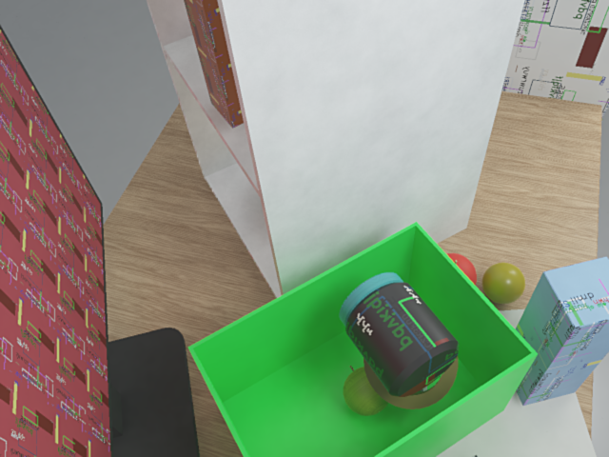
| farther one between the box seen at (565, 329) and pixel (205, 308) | Pixel (205, 308). |
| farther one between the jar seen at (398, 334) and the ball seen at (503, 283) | The ball. |
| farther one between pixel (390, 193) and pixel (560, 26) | Pixel (560, 26). |
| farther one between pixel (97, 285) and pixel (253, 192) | Pixel (253, 192). |
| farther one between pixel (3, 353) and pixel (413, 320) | Pixel (413, 320). |
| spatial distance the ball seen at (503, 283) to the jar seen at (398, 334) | 264 mm. |
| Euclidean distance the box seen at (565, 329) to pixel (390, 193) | 252 mm. |
